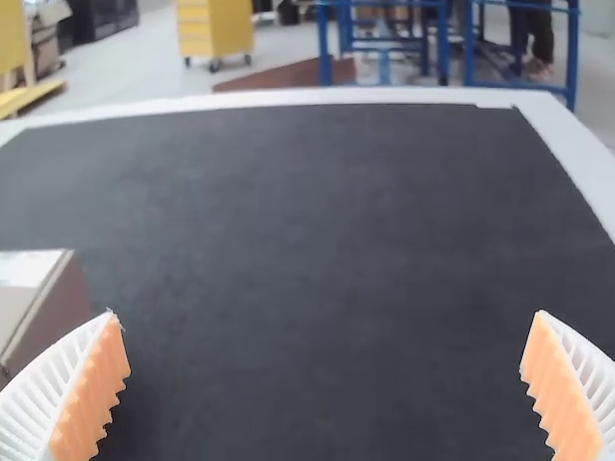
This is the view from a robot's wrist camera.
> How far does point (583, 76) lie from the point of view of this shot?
4.450 m from the camera.
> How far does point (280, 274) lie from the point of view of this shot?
Around 0.489 m.
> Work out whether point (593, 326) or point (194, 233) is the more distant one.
Point (194, 233), by depth.
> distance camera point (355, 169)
Depth: 0.695 m.
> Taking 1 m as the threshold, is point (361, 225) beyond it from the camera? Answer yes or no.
no
